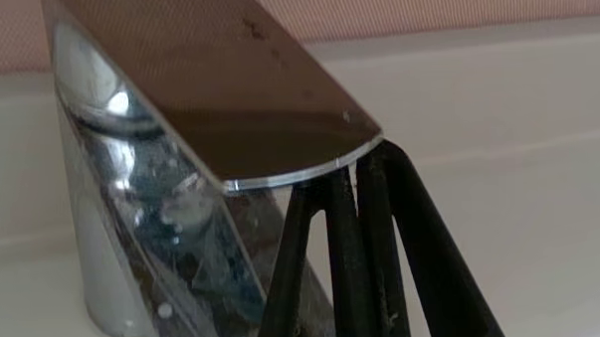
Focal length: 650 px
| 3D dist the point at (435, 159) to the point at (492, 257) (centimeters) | 6.4 |
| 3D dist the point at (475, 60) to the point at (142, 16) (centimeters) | 21.2 |
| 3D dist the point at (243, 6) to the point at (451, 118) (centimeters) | 21.1 |
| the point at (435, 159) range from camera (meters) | 0.356 |
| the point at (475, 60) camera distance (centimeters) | 31.4 |
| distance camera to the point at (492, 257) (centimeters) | 32.1 |
